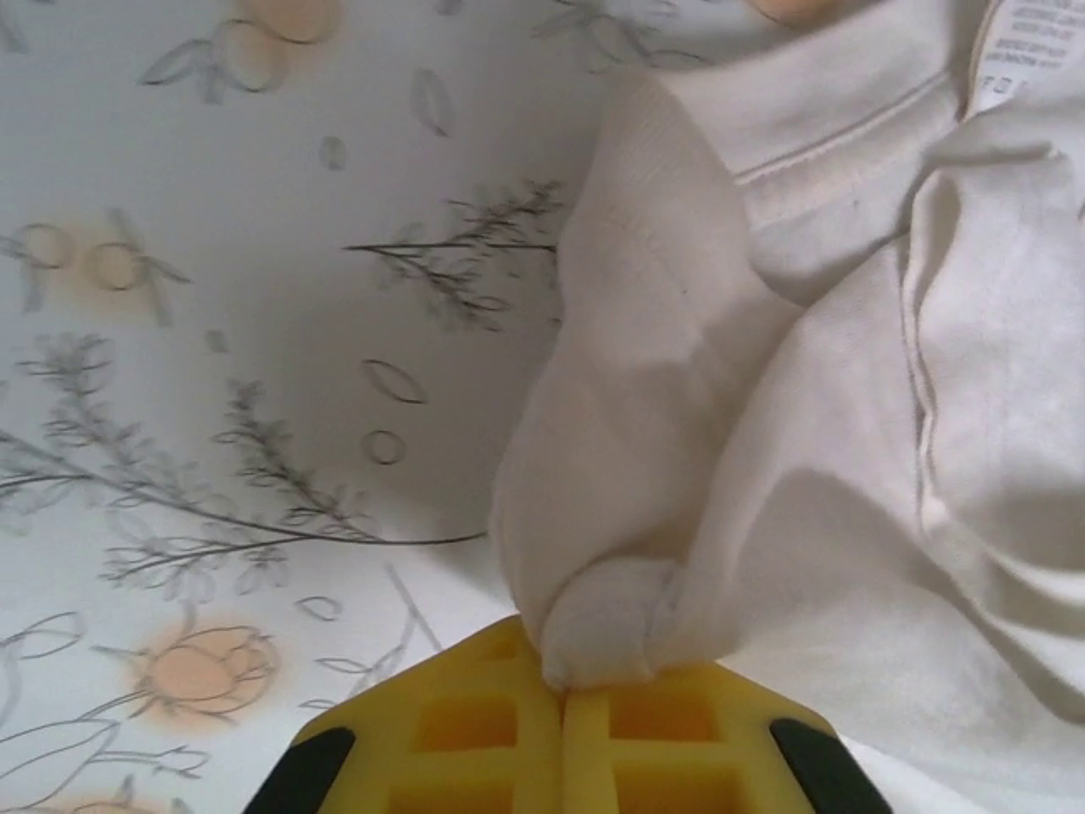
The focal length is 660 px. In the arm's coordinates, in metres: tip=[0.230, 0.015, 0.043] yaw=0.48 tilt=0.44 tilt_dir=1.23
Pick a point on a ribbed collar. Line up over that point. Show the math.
Ribbed collar: pixel (831, 153)
Spot straight below the gripper: (504, 567)
Error right in the image: about 0.063 m
Error up in the image: about 0.075 m
Image right, in the arm's axes = (cos(yaw), sin(yaw)) = (cos(0.48), sin(0.48)) = (0.887, 0.462)
Image up, in the arm's axes = (-sin(yaw), cos(yaw)) = (-0.462, 0.887)
Move = error right * image right + error up * image up = 0.063 * (0.887, 0.462) + 0.075 * (-0.462, 0.887) = (0.021, 0.096) m
Target = tip + move = (0.230, 0.015) + (0.021, 0.096) = (0.251, 0.111) m
Distance to move = sqrt(0.021^2 + 0.096^2) = 0.098 m
Lined up before the move (within 0.02 m)? 0.098 >= 0.02, so no
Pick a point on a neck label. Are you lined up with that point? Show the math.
Neck label: pixel (1026, 51)
Spot straight below the gripper: (504, 567)
Error right in the image: about 0.107 m
Error up in the image: about 0.097 m
Image right, in the arm's axes = (cos(yaw), sin(yaw)) = (cos(0.48), sin(0.48)) = (0.887, 0.462)
Image up, in the arm's axes = (-sin(yaw), cos(yaw)) = (-0.462, 0.887)
Move = error right * image right + error up * image up = 0.107 * (0.887, 0.462) + 0.097 * (-0.462, 0.887) = (0.050, 0.135) m
Target = tip + move = (0.230, 0.015) + (0.050, 0.135) = (0.280, 0.150) m
Distance to move = sqrt(0.050^2 + 0.135^2) = 0.144 m
Lined up (within 0.02 m)? 0.144 >= 0.02, so no
